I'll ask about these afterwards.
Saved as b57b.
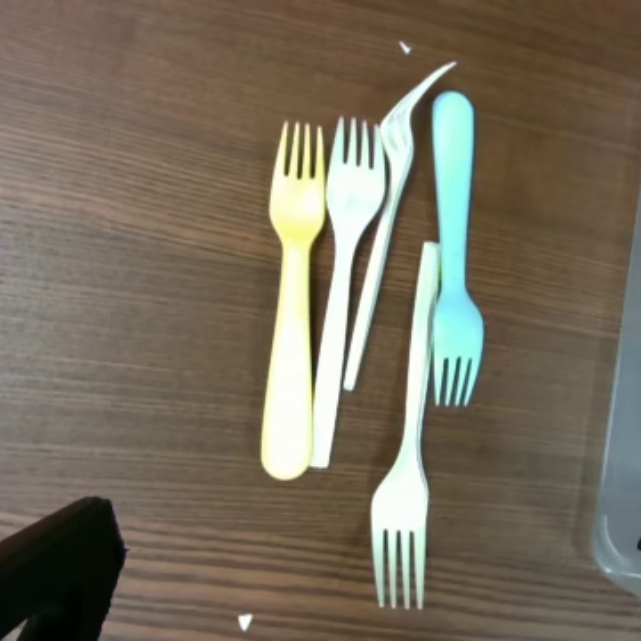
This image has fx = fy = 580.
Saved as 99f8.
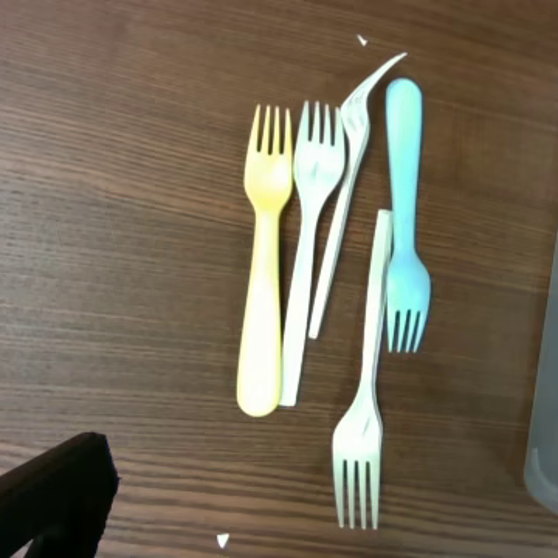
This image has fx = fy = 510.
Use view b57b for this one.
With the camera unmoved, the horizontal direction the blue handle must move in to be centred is left.
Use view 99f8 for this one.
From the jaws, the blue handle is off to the right as seen in the photo.
